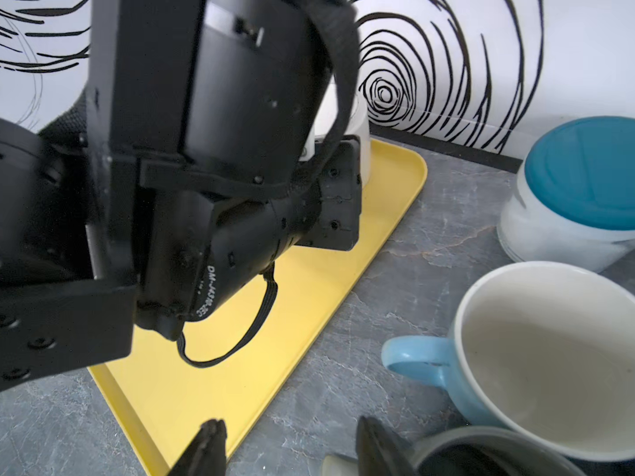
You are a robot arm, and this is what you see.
1. Is the teal lid inside a full-height crop that spans from the image's left edge to the gripper?
no
2. To centre the teal lid in the shot, which way should the camera pan, right or left?
right
